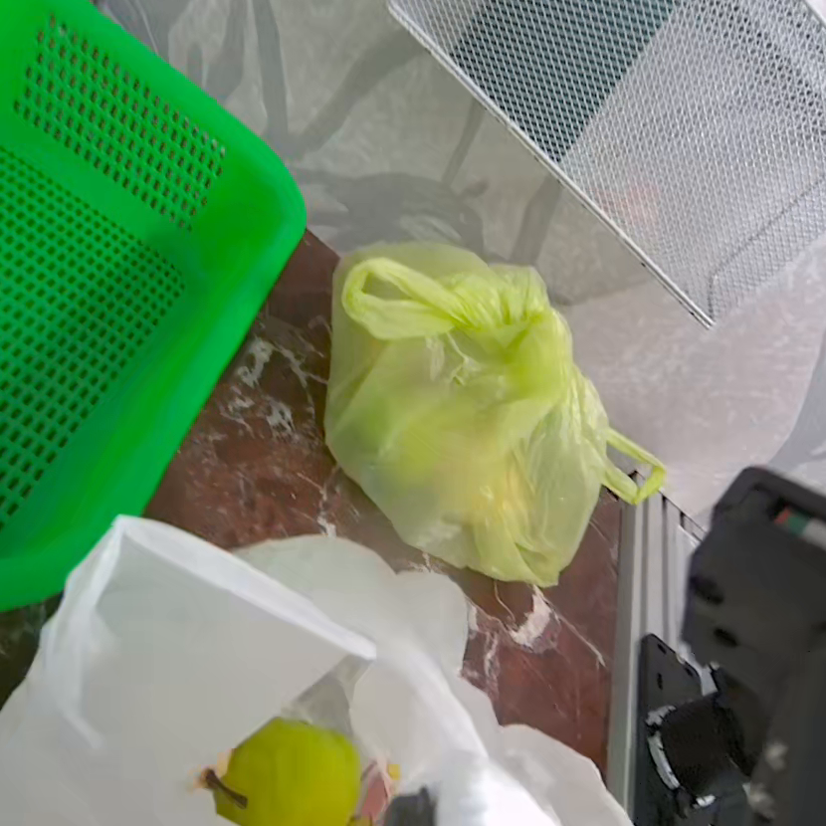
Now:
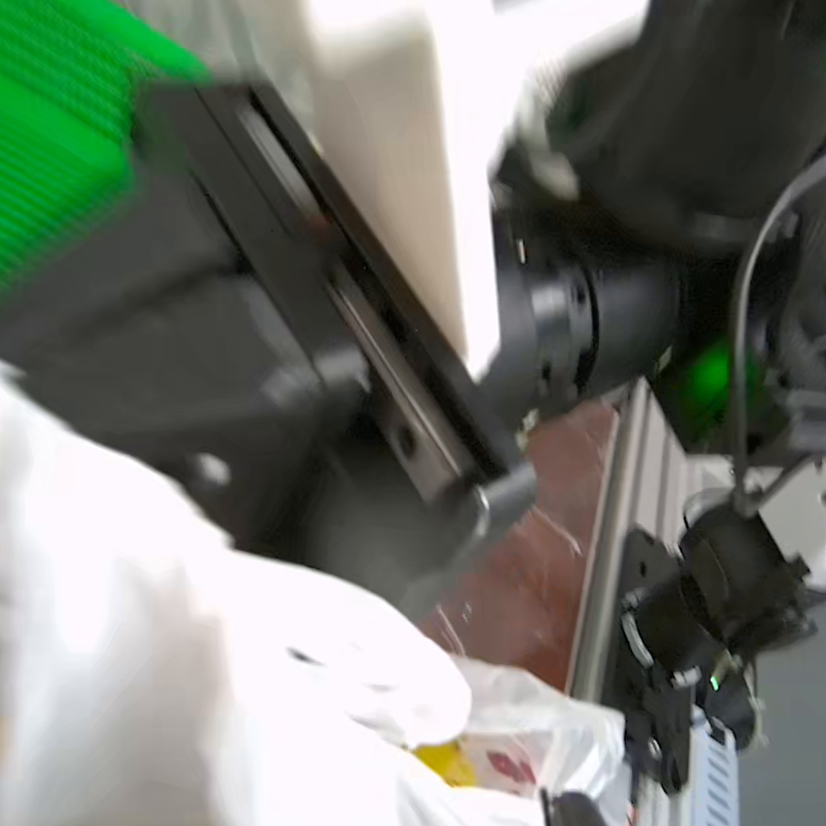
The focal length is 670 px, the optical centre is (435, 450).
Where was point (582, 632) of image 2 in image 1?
[614, 749]
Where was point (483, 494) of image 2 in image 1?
moved
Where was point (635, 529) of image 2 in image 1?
[649, 637]
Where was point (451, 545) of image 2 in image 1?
moved
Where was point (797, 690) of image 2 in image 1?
hidden
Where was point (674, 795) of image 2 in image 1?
out of view
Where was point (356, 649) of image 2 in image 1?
moved
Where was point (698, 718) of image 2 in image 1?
out of view
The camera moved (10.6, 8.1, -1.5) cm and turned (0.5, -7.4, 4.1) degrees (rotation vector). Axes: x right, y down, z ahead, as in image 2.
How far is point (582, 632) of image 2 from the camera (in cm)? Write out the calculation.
Same point in image 1: (614, 749)
Lens distortion: small, but non-square pixels can throw off triangulation
Estimated depth ≈ 49.8 cm
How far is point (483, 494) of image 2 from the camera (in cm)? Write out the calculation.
Same point in image 1: it moved, so can't triangulate
Estimated depth ≈ 10.6 cm
